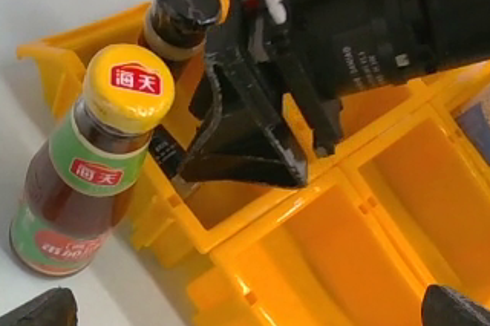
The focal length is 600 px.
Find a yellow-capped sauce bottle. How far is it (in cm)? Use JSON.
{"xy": [81, 178], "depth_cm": 26.0}
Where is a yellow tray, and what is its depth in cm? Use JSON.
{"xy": [313, 288], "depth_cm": 45.2}
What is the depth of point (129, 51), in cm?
22.6
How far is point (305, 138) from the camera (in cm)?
36.8
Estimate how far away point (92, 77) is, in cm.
21.9
